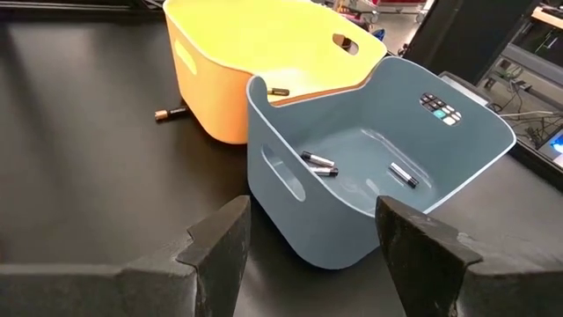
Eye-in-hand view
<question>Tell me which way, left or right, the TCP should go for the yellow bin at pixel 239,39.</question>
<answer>left</answer>
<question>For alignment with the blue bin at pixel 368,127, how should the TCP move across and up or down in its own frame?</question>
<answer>0.12 m right and 0.05 m down</answer>
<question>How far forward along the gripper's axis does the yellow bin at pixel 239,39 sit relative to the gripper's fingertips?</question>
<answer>~0.40 m</answer>
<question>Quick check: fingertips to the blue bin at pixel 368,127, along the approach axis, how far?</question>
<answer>~0.33 m</answer>
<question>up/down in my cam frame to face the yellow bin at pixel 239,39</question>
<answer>up</answer>
